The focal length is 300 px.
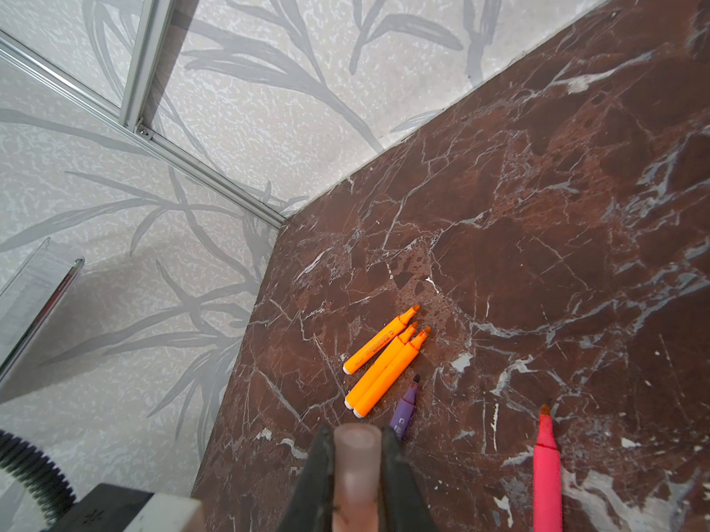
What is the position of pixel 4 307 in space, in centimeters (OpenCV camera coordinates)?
(-50.2, 5.5, 42.1)

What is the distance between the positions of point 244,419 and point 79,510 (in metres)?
0.463

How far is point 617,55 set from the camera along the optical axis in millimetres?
296

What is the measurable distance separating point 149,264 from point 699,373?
2.642ft

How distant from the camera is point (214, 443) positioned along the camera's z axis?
0.572 m

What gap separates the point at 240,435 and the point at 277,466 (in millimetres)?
139

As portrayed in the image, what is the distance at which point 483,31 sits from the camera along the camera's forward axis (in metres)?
0.414

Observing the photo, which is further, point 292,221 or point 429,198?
point 292,221

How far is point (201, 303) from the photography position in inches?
27.63

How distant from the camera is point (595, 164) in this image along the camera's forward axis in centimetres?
26.7

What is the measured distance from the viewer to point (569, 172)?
0.923 ft

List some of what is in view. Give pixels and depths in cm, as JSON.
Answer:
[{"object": "translucent cap", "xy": [355, 479], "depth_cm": 8.0}]

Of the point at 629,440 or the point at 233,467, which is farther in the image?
the point at 233,467

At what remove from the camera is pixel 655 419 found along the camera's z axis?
178 millimetres

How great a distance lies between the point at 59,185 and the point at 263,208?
410 millimetres

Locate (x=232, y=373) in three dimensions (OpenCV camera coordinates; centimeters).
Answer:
(-26.7, 22.0, 64.5)

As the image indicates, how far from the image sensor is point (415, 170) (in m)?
0.464

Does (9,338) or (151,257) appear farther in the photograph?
(151,257)
